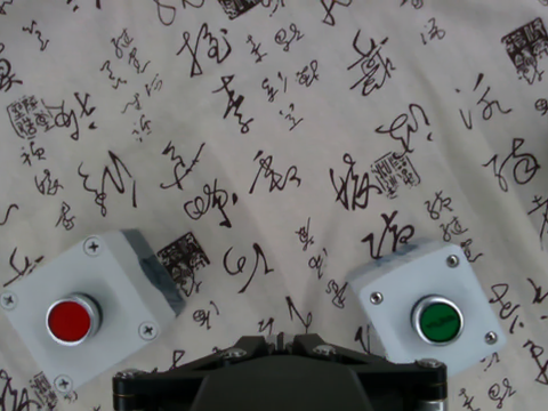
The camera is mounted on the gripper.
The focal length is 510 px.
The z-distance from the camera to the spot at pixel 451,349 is 316 millimeters.
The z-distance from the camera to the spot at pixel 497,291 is 385 millimeters.
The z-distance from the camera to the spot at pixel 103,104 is 390 millimeters.
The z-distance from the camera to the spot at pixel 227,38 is 389 millimeters.
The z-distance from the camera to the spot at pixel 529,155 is 385 millimeters.
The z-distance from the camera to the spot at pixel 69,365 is 310 millimeters.
